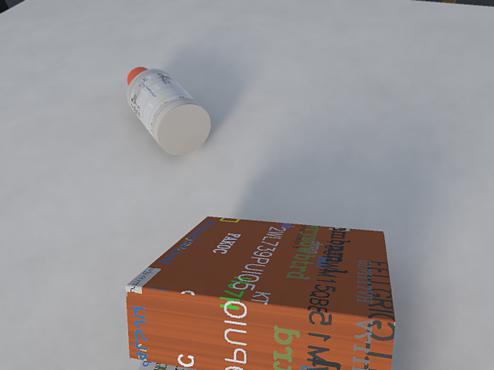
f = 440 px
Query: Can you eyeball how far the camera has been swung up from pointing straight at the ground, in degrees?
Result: 46 deg
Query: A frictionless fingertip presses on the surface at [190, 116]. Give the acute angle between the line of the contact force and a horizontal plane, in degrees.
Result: 0 deg
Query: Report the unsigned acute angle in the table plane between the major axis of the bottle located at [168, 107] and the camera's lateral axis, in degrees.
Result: 59 deg
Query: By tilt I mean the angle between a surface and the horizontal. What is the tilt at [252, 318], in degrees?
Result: 58 deg
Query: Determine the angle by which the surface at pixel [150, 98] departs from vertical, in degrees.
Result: 60 deg
